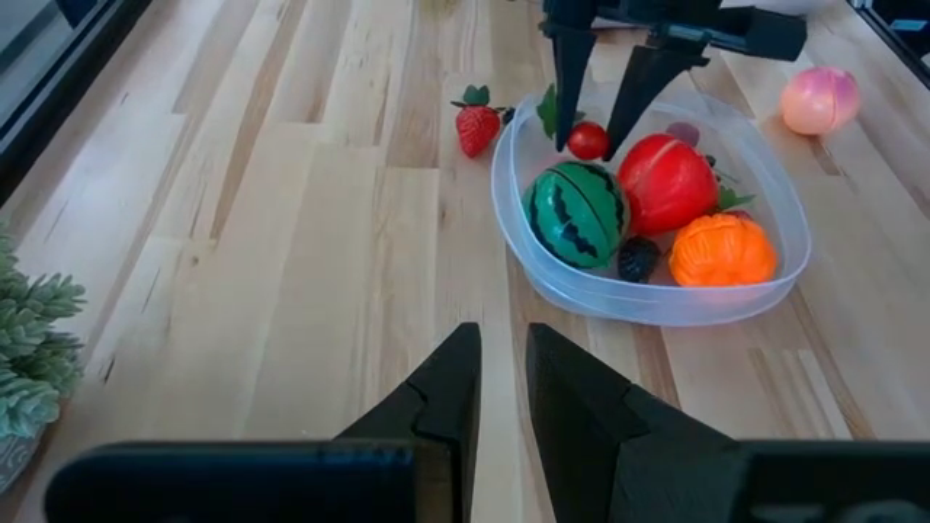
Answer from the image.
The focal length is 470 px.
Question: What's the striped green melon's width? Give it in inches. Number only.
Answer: 2.2

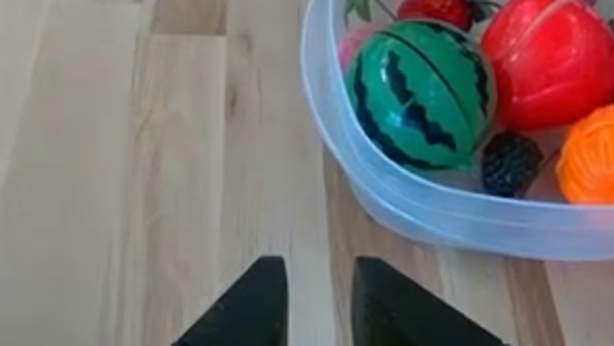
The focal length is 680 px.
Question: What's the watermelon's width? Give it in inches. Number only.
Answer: 1.9

